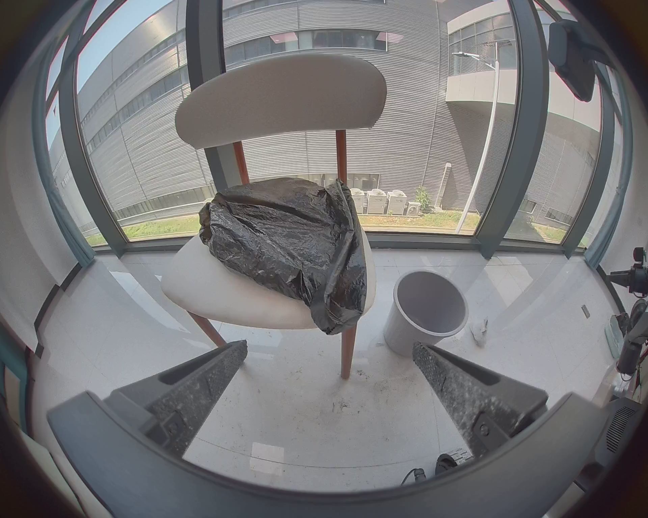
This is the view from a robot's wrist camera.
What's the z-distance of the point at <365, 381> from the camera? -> Approximately 42.8 centimeters.
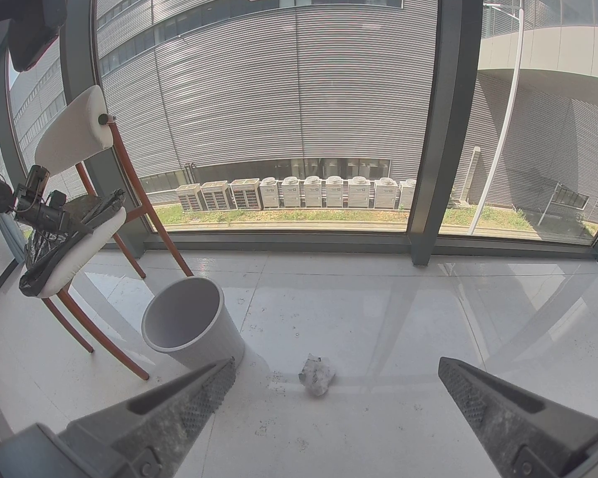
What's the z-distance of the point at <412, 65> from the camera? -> Approximately 55.5 centimeters.
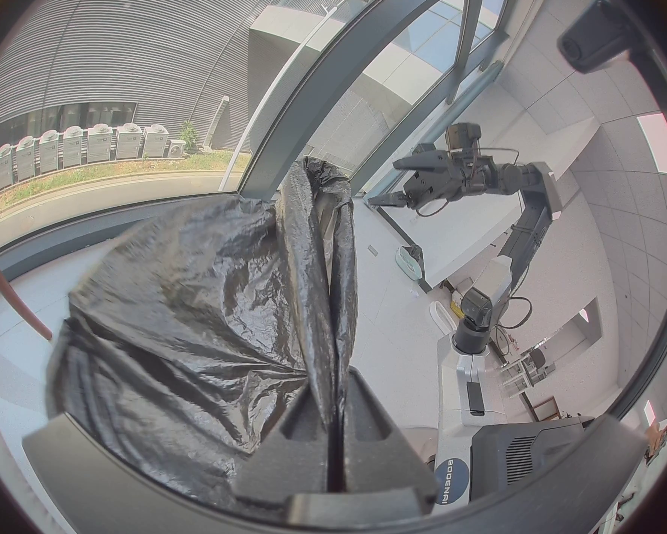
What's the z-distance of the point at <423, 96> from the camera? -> Approximately 145.5 centimeters.
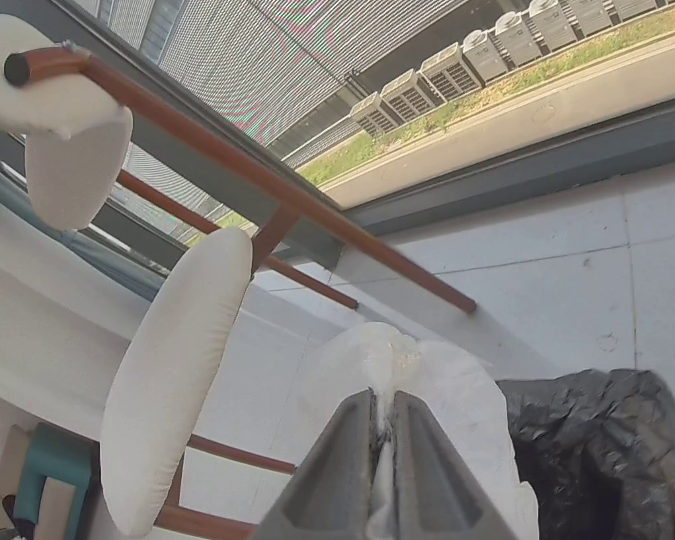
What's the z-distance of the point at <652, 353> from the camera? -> Approximately 33.4 centimeters.
